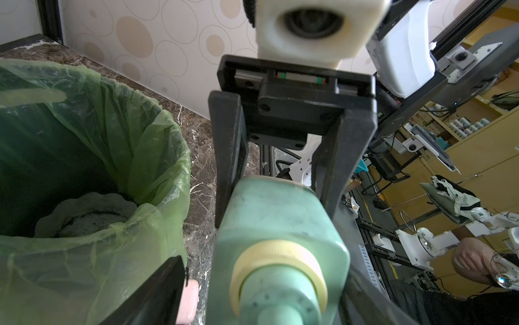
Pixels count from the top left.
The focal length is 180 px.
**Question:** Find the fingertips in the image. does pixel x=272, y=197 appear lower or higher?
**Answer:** Higher.

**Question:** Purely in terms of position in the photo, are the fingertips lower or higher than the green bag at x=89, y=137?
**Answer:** Lower.

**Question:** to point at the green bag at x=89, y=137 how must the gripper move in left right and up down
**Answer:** 231 mm to the left / 4 mm up.

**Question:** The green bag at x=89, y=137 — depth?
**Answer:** ~249 mm.

